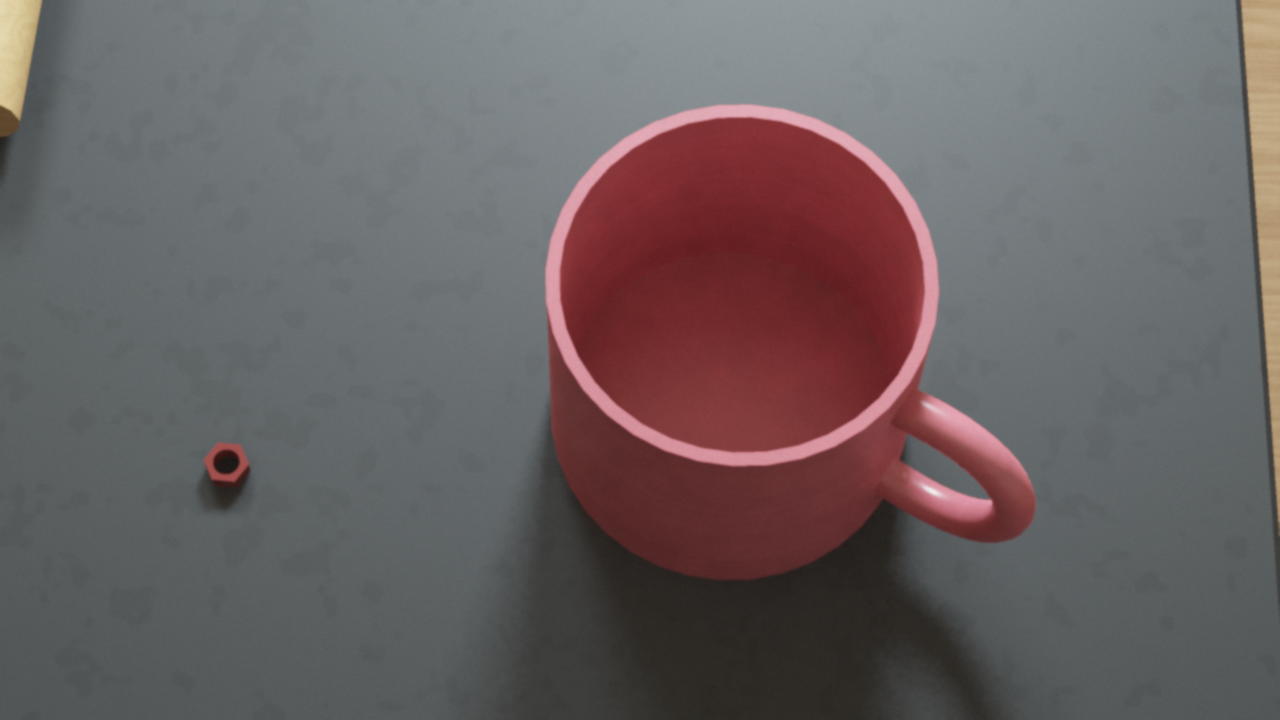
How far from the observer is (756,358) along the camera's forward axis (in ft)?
2.57

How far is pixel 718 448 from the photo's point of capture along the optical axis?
0.78 meters

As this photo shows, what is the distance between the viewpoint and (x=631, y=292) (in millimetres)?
791

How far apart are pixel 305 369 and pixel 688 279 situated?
98 mm

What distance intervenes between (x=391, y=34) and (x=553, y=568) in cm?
15.2

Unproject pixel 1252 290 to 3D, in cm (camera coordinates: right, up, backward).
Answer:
(15.5, 1.8, -79.7)

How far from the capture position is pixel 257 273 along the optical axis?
31.33 inches

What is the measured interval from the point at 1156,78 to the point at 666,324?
146 millimetres

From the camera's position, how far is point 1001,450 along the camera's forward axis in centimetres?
70.8

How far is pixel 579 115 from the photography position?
2.668 ft

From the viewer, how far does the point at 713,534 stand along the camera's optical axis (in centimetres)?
73.6

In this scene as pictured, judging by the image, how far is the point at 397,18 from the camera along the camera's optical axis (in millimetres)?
823

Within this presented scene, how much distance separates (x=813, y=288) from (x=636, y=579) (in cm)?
8.7

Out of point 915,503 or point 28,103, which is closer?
point 915,503

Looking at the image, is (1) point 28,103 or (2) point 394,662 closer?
(2) point 394,662

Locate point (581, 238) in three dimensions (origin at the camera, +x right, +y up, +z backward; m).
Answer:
(-0.014, 0.028, -0.733)

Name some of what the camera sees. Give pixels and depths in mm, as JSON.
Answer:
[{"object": "nut", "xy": [222, 453], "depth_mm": 775}]
